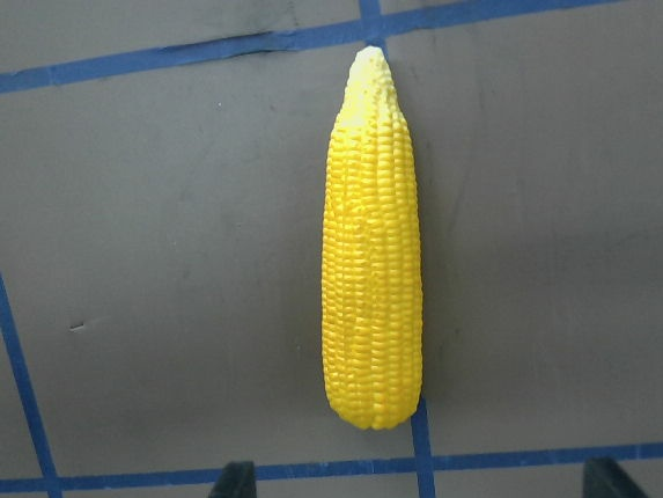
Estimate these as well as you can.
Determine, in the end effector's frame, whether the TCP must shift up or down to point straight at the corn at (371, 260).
Up

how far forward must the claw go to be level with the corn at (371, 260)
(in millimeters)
About 93 mm

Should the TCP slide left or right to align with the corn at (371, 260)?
Left

